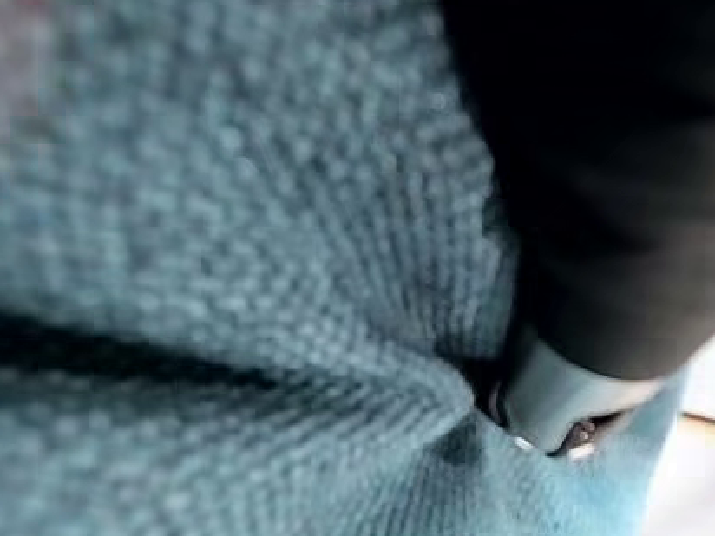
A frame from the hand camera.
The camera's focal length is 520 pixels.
How far back from the lens is the surface at (311, 507) in centimetres?
Answer:
approx. 6.6 cm
Depth ordering question: the surface at (526, 417) in front of the surface at (163, 332) relative to the camera? (Y/N)
Answer:
N
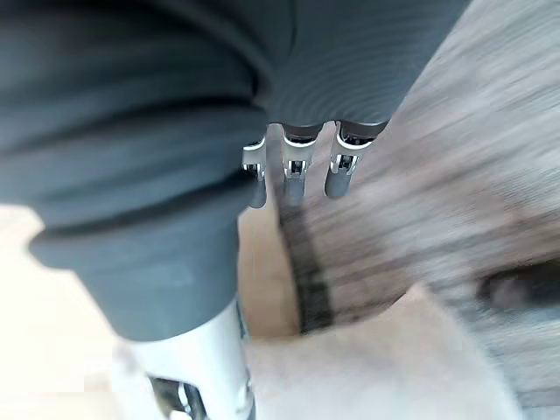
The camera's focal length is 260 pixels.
How far back from the lens is the surface at (109, 185) in centimetres?
Answer:
approx. 4.6 cm
Depth ordering question: the surface at (191, 332) in front of the surface at (332, 372) relative to the camera? (Y/N)
Answer:
Y
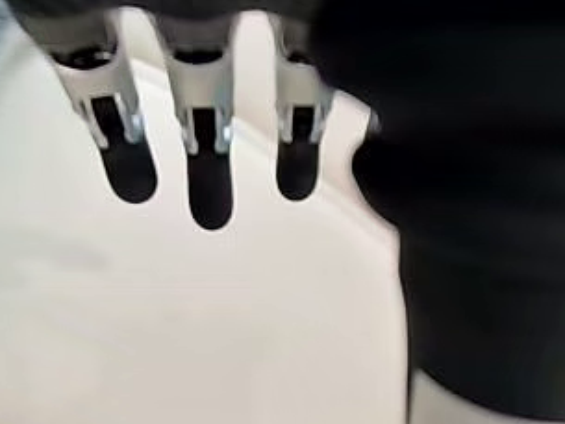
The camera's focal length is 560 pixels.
How far back from the lens is the surface at (532, 189) in centimetres?
Answer:
approx. 5.7 cm
Depth ordering question: the surface at (462, 265) in front of the surface at (117, 104) relative to the camera? (Y/N)
Answer:
Y
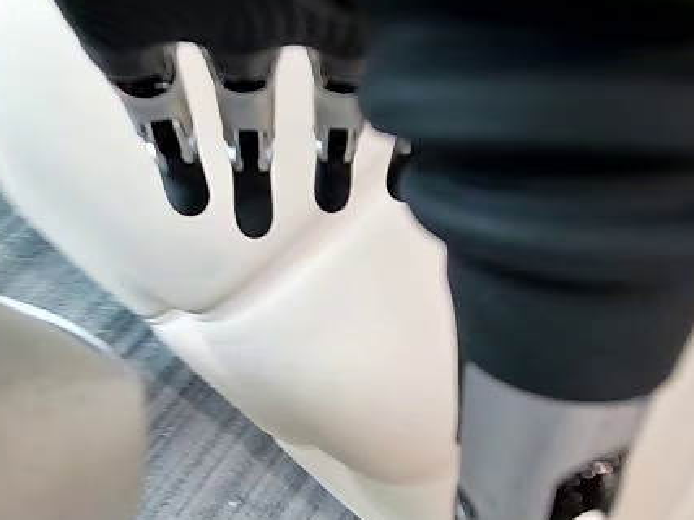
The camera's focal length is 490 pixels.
How far back from the lens is the surface at (571, 101) in centimetres?
Answer:
approx. 5.0 cm
Depth ordering question: the surface at (535, 411) in front of the surface at (158, 95) relative to the camera? (Y/N)
Answer:
Y
